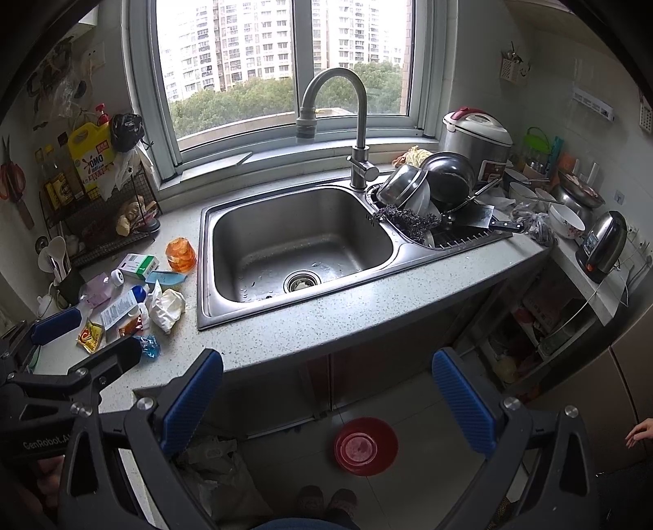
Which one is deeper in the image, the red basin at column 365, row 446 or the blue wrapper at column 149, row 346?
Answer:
The red basin
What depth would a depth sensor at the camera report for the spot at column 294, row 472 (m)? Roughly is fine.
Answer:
0.80 metres
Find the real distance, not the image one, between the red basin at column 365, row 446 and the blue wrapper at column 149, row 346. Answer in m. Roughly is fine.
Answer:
0.85 metres
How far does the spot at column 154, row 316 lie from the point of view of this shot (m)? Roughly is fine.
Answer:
0.35 metres
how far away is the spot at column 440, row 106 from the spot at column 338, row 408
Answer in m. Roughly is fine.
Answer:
1.35 metres
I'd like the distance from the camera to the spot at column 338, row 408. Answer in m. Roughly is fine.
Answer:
1.00 metres
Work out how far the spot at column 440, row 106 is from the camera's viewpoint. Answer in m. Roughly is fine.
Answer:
0.74 metres
